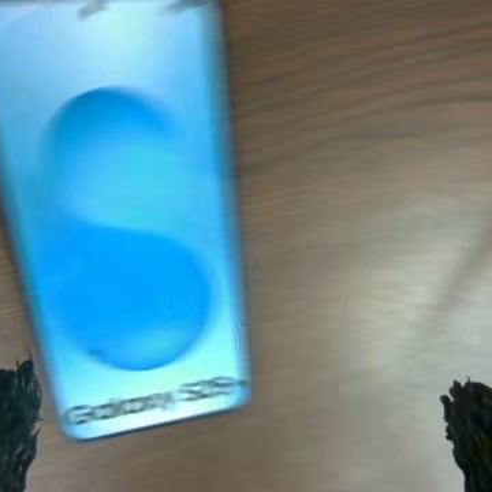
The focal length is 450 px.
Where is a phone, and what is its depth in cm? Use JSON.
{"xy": [97, 75], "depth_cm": 14.6}
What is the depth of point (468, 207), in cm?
20.0
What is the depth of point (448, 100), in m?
0.184
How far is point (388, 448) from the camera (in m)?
0.230
